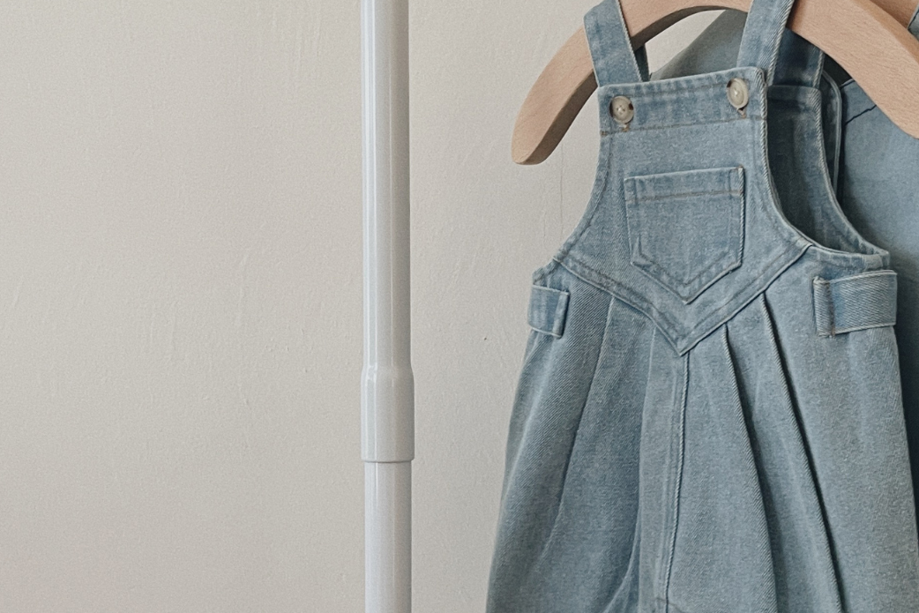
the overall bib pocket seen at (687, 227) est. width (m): 0.073
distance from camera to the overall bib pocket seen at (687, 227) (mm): 940
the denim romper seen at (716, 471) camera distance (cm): 93.0
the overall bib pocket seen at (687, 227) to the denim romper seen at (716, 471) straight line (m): 0.140
